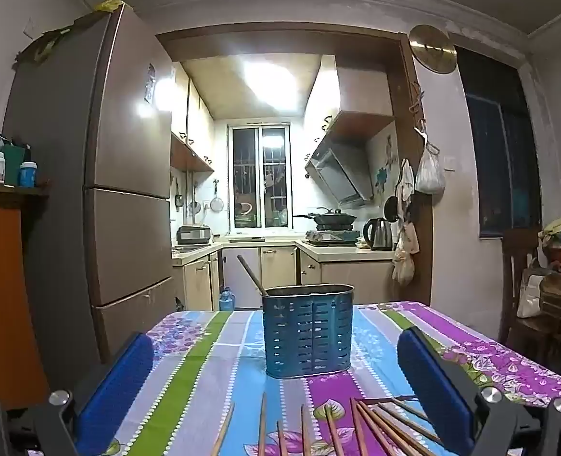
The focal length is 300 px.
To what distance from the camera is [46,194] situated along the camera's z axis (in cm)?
72.3

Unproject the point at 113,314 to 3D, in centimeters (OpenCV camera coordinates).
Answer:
(-50.6, 25.4, 76.5)

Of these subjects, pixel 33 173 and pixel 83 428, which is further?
pixel 33 173

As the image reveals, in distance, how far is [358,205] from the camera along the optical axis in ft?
8.493

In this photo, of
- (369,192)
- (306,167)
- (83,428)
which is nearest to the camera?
(83,428)

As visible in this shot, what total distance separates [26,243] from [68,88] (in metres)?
0.549

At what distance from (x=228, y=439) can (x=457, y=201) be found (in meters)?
1.612

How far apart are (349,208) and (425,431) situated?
2.728 metres

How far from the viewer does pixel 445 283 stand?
1.427 meters

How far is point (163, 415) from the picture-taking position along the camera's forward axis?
12.35 inches

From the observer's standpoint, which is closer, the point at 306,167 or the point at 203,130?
the point at 203,130

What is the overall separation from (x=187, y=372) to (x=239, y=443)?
20.9 centimetres

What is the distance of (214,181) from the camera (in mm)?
3537

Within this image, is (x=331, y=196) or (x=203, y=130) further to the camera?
(x=331, y=196)

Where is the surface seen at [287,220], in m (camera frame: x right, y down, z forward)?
(0.094, -0.098, 3.737)

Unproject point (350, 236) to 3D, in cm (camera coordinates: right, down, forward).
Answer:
(53.9, 6.3, 223.8)

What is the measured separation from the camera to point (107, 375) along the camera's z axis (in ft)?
0.241

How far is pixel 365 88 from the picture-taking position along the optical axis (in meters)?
1.701

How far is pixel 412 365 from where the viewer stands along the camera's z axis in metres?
0.091

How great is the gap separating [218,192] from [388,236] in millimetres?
2310

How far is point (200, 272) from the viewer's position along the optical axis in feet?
6.736

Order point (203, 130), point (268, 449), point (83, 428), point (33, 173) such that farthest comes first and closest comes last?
point (203, 130)
point (33, 173)
point (268, 449)
point (83, 428)

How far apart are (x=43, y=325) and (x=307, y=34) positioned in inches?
73.90
